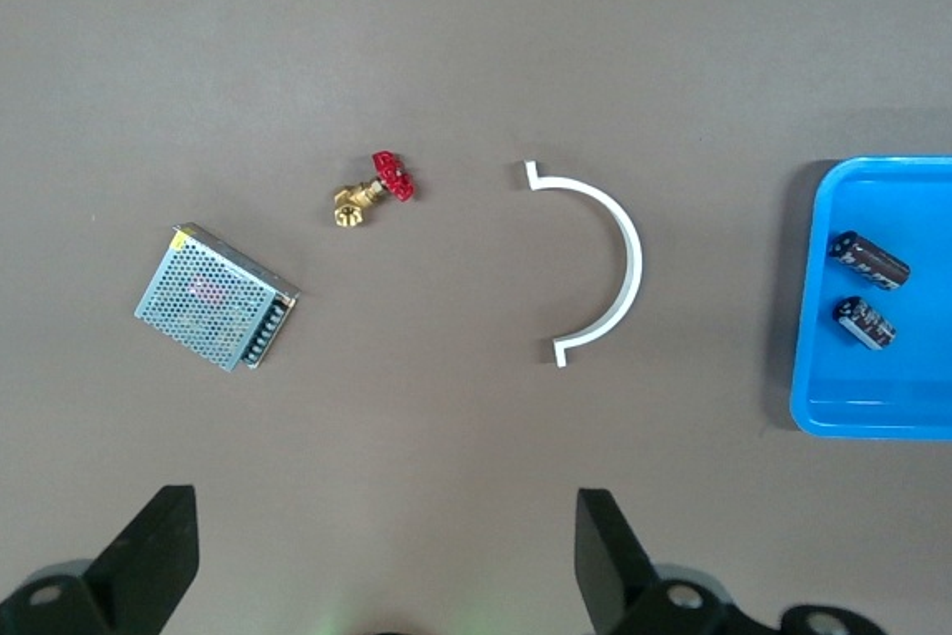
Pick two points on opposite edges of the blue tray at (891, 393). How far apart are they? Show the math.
Real size ≈ 26.3 cm
Opposite edges: (871, 158), (871, 436)
Size in pixels = 436 − 158 = 278 px
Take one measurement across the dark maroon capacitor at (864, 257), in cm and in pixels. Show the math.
Real size ≈ 7.1 cm
Opposite edges: (836, 239), (904, 283)
Size in pixels = √((904 − 836)² + (283 − 239)²) = 81 px
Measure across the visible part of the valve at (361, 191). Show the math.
Real size ≈ 7.0 cm
Opposite edges: (336, 204), (403, 170)
Size in pixels = √((403 − 336)² + (204 − 170)²) = 75 px
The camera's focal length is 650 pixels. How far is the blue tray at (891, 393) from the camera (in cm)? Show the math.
Depth = focal length × real size / size in pixels = 650 × 26.3 / 278 = 61.5 cm
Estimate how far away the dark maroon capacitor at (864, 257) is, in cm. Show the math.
Depth = focal length × real size / size in pixels = 650 × 7.1 / 81 = 57.0 cm
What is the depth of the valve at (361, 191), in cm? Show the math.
Depth = focal length × real size / size in pixels = 650 × 7.0 / 75 = 60.7 cm
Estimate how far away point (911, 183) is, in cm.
58.4
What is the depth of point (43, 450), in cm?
69.4
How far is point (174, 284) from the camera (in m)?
0.62
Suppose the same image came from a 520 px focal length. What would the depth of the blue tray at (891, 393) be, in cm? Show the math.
Depth = focal length × real size / size in pixels = 520 × 26.3 / 278 = 49.2 cm
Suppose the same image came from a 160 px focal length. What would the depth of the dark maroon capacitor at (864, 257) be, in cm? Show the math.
Depth = focal length × real size / size in pixels = 160 × 7.1 / 81 = 14.0 cm
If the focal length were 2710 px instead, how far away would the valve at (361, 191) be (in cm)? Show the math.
Depth = focal length × real size / size in pixels = 2710 × 7.0 / 75 = 252.9 cm
